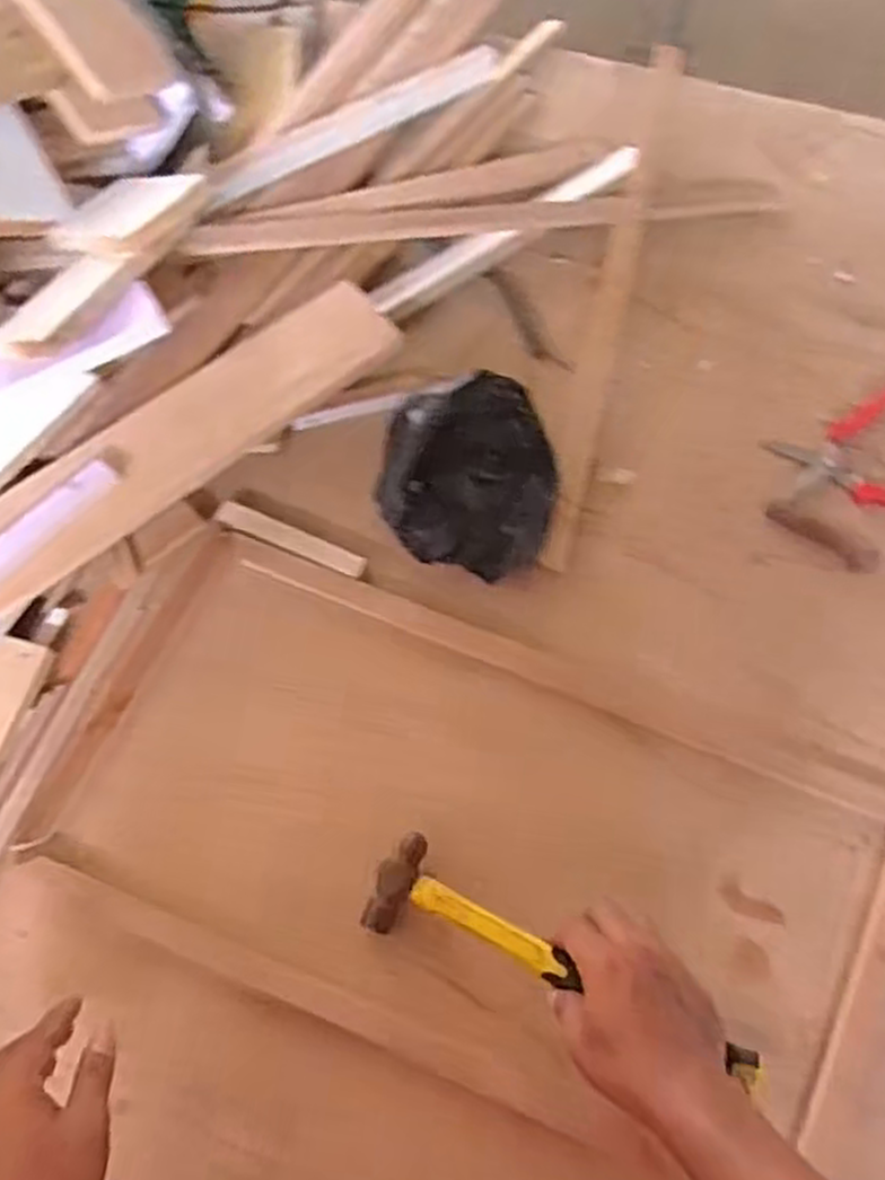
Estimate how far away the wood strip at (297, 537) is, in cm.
83.1
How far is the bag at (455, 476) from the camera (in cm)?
80.5
